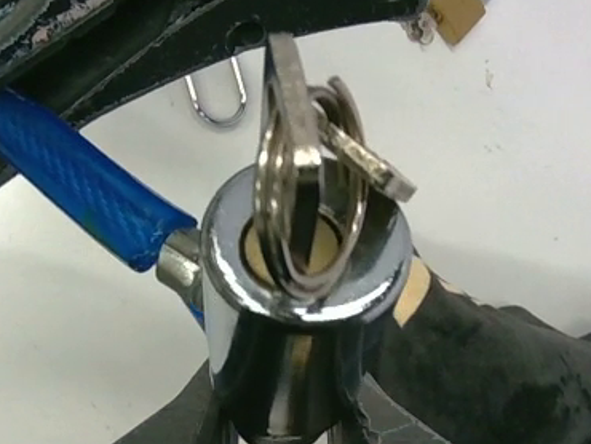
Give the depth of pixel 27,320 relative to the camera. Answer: 40.3 centimetres
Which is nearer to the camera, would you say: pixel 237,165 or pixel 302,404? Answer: pixel 302,404
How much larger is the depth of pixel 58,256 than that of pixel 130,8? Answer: 28.2 centimetres
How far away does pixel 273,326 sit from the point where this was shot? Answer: 8.1 centimetres
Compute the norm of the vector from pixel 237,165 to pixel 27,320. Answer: 18.8 centimetres
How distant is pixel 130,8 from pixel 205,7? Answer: 1.6 centimetres
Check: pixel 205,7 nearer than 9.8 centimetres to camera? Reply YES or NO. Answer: NO
